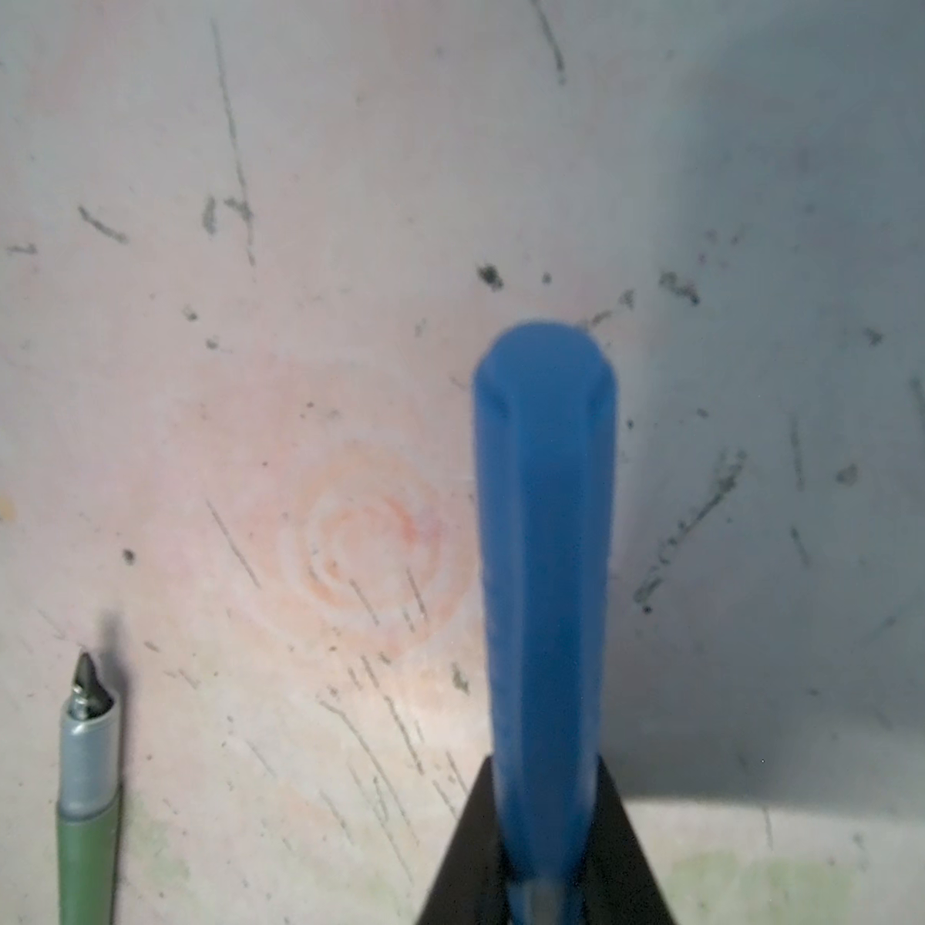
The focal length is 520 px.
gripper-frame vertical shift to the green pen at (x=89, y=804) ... down 0.03 m
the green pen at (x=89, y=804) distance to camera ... 0.12 m
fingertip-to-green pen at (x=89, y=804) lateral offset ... left 0.11 m
